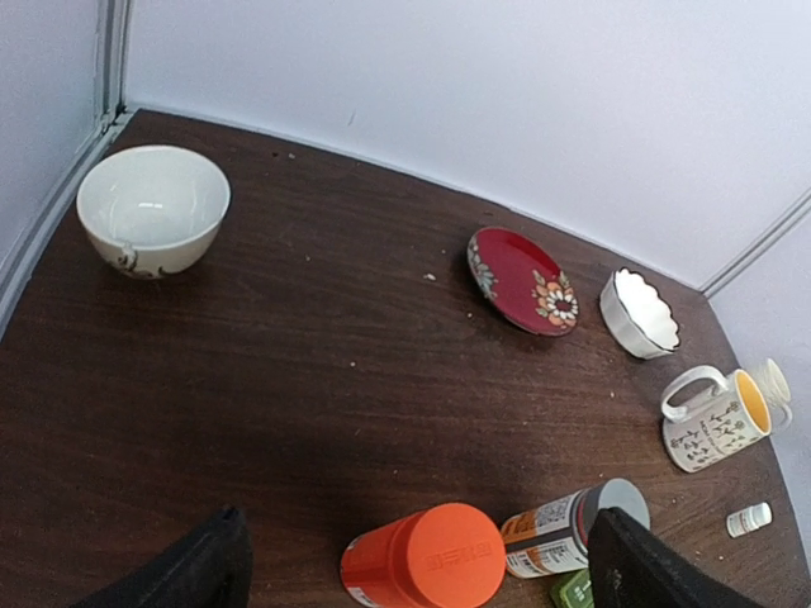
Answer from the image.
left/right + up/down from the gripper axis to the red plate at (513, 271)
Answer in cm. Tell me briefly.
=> You'd move 10.8 cm to the right and 6.8 cm down.
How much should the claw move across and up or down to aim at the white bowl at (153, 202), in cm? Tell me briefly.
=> It needs 22.0 cm to the left and 5.0 cm up.
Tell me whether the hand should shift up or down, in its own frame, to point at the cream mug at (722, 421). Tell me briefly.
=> The gripper should go down.
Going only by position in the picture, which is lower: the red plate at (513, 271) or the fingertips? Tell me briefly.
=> The fingertips are lower in the picture.
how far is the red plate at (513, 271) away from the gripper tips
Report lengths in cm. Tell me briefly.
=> I estimate 42.9 cm.
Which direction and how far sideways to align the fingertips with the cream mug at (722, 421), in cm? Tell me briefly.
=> Best guess: 33.5 cm to the right.
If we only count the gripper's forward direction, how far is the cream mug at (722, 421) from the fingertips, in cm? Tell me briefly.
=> About 24.0 cm.
